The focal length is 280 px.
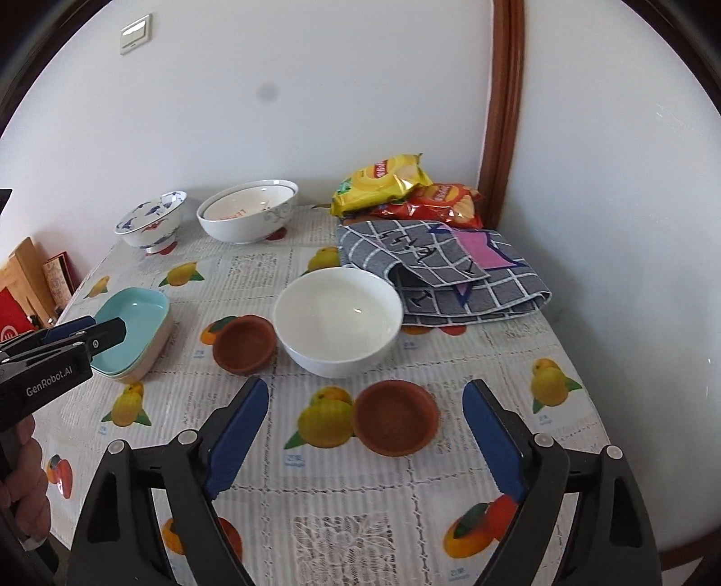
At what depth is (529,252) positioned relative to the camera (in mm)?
513

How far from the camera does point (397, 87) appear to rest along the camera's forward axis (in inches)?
17.30

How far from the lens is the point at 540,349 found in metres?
0.29

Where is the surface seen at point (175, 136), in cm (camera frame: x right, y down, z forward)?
(-42.4, -37.9, 41.8)

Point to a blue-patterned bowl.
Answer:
(151, 221)

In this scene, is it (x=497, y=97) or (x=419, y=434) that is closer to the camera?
(x=419, y=434)

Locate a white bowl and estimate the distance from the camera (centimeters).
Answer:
(338, 321), 30.0 centimeters

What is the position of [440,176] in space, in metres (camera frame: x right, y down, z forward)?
(0.174, -0.309, 0.586)

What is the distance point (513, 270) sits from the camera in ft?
1.11

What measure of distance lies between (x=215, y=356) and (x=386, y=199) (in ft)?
1.19

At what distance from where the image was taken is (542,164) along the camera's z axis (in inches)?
16.25

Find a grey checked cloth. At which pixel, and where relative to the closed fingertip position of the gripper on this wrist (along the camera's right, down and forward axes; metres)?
(442,270), offset (0.098, -0.084, 0.220)

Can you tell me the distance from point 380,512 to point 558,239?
515 mm

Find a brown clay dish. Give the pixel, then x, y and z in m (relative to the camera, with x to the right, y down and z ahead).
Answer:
[246,344], at (-0.127, 0.039, 0.275)

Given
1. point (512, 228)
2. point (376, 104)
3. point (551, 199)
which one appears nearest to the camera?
point (551, 199)

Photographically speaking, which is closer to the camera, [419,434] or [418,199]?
[419,434]

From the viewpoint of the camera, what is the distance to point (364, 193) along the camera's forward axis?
453mm

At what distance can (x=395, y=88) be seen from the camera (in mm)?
442

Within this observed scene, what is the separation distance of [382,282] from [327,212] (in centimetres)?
31.6

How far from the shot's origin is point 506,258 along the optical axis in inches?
14.32

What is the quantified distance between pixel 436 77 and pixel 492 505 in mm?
703
